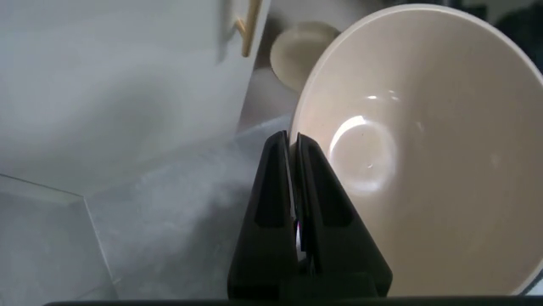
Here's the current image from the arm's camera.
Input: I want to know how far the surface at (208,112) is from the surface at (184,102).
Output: Straight line: 100 millimeters.
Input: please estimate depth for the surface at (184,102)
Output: Looks like 462 millimeters.
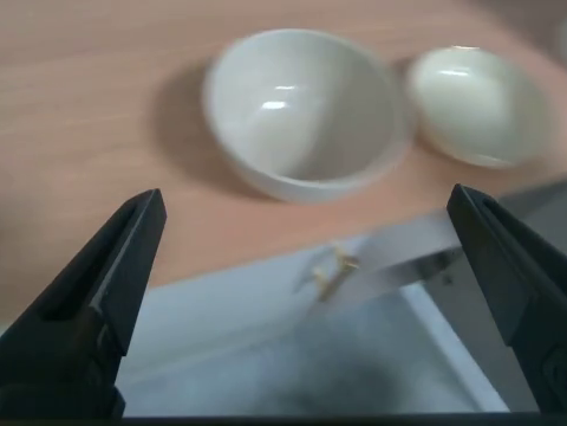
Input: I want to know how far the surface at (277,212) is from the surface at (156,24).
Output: Straight line: 262 millimeters.
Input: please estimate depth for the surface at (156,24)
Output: Looks like 416 millimeters.
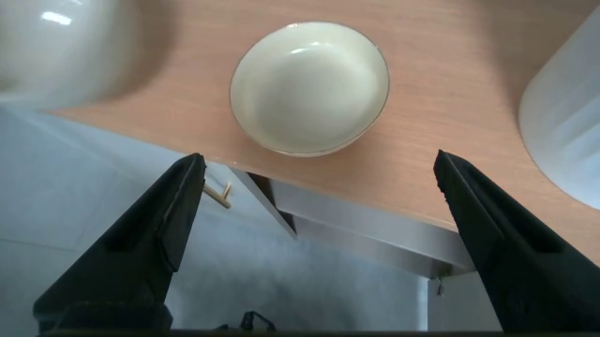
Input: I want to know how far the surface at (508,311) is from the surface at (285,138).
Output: Straight line: 232 millimeters.
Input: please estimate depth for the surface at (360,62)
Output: Looks like 306 millimeters.
